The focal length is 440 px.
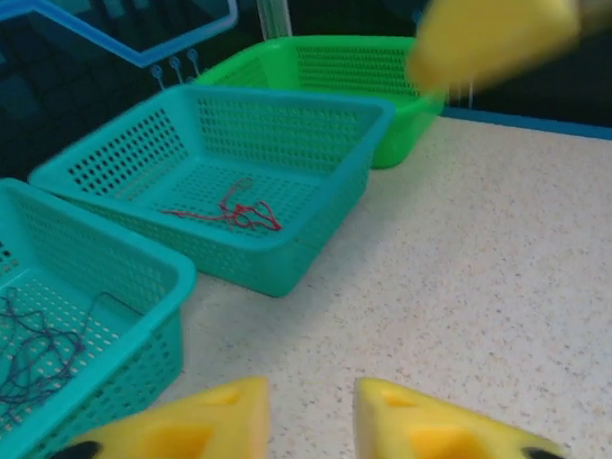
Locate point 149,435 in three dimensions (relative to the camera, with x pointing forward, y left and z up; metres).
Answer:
(0.069, 0.025, -0.033)

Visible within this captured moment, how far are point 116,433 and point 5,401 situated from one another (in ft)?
1.301

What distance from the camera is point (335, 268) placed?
1.472 feet

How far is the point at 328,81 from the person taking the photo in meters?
0.782

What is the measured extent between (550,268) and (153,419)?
0.420 metres

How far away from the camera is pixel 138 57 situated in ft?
2.080

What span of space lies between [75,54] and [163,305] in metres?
0.438

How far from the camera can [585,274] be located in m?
0.392

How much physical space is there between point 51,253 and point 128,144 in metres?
0.180

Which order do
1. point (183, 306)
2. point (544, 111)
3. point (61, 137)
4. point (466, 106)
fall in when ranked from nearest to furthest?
point (183, 306), point (61, 137), point (544, 111), point (466, 106)

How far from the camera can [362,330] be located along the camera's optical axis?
38.2 cm

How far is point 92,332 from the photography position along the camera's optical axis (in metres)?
0.420

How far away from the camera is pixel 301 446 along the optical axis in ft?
1.016

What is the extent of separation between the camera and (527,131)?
0.603 meters

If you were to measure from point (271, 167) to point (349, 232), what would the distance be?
0.573 feet

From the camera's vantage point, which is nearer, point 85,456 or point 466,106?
point 85,456

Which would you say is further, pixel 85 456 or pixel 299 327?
pixel 299 327

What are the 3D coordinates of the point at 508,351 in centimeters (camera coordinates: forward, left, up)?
(34.4, -16.1, -9.7)

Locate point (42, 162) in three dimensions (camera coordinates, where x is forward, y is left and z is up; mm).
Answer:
(564, 342, 87)

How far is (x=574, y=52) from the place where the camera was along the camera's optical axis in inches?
22.64

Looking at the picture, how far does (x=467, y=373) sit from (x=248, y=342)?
186mm

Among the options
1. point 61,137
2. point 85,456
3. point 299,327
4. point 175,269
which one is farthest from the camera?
point 61,137

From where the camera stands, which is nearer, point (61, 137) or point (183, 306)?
point (183, 306)
